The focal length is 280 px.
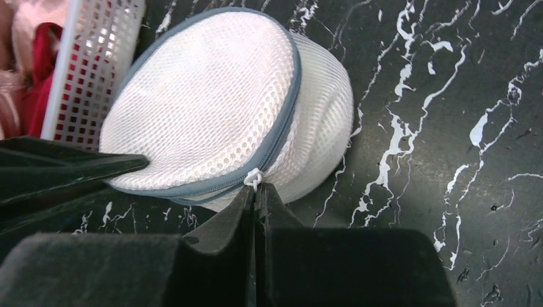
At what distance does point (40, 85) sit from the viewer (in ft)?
1.001

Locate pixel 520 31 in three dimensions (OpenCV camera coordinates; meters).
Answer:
(0.192, -0.097, 0.213)

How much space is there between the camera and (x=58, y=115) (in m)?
0.265

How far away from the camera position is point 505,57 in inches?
8.47

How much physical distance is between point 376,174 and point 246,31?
0.521 feet

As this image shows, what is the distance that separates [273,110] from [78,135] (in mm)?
261

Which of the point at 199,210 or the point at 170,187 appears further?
the point at 199,210

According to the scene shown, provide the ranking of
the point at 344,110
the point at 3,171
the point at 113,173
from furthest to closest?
the point at 344,110 > the point at 113,173 > the point at 3,171

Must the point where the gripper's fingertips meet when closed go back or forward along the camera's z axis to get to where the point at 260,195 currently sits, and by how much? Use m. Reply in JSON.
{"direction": "back", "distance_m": 0.026}

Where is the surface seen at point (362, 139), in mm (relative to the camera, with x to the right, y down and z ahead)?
(82, -16, 251)

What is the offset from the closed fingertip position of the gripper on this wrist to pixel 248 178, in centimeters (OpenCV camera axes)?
(-0.3, -0.6, -1.0)

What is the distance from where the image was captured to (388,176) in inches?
9.46

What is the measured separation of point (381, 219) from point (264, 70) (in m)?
0.163

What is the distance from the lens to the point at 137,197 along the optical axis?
350 mm

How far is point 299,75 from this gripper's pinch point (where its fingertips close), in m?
0.070

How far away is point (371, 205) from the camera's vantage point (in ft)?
0.798

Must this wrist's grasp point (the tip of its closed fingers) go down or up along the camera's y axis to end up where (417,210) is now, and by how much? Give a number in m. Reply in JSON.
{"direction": "down", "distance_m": 0.028}

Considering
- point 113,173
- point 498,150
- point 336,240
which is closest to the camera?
point 336,240

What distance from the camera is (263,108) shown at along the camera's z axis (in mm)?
153

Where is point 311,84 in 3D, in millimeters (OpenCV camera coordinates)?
(24, -44, 169)

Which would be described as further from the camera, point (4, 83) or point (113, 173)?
point (4, 83)

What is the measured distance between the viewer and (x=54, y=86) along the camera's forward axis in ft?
0.856

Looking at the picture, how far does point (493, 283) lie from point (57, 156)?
312 millimetres

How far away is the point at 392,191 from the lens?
23.8cm

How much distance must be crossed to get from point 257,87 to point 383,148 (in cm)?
13.8

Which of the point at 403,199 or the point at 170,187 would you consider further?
the point at 403,199

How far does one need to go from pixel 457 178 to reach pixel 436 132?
0.040 m
